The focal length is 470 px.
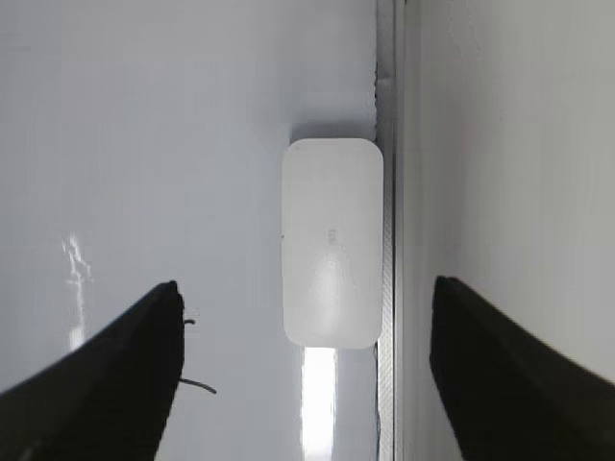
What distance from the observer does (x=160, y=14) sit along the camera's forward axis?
0.308 m

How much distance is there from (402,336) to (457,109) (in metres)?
0.152

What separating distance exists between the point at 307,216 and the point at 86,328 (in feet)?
0.610

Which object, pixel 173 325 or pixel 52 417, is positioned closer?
pixel 52 417

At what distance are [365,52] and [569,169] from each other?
14.6 cm

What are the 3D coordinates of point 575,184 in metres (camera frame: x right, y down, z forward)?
(0.165, -0.017, 0.295)

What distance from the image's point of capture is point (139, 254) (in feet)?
1.075

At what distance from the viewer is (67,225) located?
331mm

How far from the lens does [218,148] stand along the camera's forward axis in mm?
314

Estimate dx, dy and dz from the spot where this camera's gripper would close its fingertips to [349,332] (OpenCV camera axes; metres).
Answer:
(0.026, 0.049, 0.172)

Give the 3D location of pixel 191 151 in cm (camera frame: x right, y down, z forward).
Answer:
(-7.9, -4.1, 31.6)

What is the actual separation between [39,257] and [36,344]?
0.064 meters

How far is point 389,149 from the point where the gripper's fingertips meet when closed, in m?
0.198

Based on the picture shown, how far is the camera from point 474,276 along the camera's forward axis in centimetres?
30.8

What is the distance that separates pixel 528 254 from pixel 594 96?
10.4cm

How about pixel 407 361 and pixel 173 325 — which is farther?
pixel 407 361

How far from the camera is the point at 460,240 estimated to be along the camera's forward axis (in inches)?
12.06

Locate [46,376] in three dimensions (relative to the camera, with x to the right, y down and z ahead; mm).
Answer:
(-43, 27, 79)

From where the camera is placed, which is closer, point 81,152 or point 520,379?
point 520,379

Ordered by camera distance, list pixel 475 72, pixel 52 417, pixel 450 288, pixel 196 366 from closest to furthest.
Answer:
pixel 52 417 < pixel 450 288 < pixel 475 72 < pixel 196 366

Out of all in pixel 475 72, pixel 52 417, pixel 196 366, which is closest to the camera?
pixel 52 417

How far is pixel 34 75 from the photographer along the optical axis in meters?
0.322

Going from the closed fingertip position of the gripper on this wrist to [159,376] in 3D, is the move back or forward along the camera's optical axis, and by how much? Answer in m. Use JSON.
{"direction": "back", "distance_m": 0.018}

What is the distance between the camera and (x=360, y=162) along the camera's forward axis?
0.280 metres

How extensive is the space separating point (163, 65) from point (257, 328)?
18.7 centimetres

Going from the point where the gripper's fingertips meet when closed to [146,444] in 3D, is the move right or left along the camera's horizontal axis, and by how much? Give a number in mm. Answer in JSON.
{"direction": "left", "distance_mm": 32}

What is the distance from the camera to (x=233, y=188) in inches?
12.44
